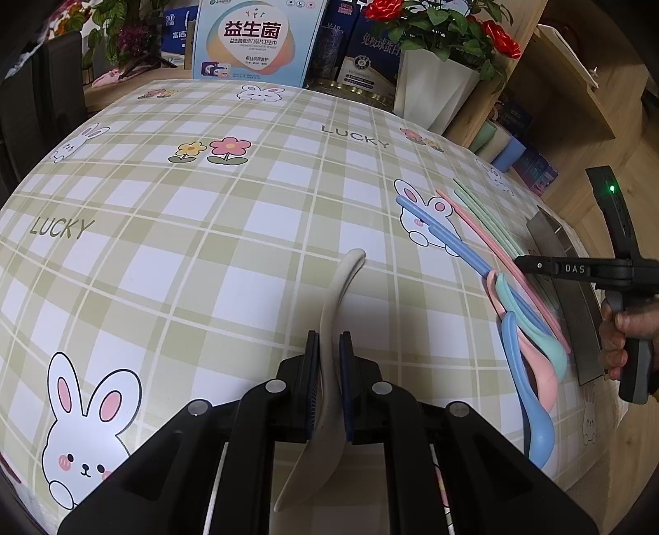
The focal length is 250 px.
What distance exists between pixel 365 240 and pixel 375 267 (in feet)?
0.080

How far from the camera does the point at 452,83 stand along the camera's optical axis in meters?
0.329

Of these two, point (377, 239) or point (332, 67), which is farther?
point (332, 67)

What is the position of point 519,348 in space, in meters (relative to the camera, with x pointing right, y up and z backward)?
(0.164, -0.064, -0.164)

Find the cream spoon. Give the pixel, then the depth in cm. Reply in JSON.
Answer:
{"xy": [330, 371], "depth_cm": 11.8}

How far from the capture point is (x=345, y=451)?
103mm

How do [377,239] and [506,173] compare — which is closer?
[377,239]

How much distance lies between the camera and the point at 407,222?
21.3 centimetres

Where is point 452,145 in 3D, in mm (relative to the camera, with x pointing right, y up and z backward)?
(245, 251, -409)

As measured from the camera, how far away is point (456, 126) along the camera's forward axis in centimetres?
43.9

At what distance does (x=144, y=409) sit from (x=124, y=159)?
23.1 cm

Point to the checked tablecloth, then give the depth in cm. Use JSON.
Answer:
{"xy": [206, 247], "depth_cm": 14.6}

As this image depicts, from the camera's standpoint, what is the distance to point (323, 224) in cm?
18.3

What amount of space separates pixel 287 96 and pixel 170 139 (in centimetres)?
22.2

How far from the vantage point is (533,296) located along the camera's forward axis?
212 mm

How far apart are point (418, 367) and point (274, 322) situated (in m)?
0.089

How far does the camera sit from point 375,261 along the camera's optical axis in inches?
6.93

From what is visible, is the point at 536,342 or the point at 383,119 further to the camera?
the point at 383,119

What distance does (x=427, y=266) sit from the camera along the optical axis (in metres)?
0.189
